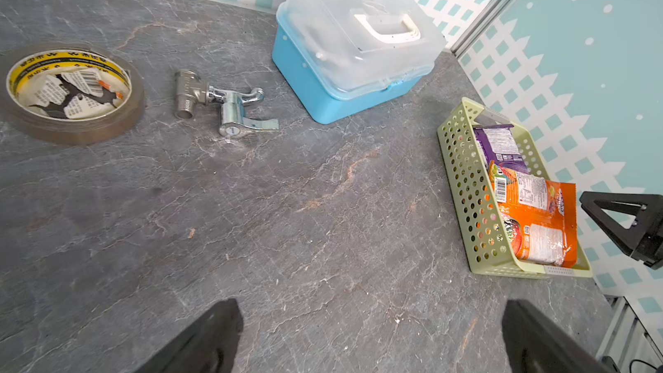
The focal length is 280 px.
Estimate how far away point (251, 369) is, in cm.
23.9
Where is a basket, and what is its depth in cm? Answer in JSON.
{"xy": [488, 247], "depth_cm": 40.1}
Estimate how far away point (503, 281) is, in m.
0.455
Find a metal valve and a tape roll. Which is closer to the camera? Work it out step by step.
Metal valve: at (193, 91), depth: about 31.5 cm
Tape roll: at (67, 92), depth: about 25.7 cm
Comparison: 25.7 < 31.5
Closer to the camera: tape roll
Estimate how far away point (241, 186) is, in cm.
31.2
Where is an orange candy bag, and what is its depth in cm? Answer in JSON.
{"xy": [537, 207], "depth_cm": 44.0}
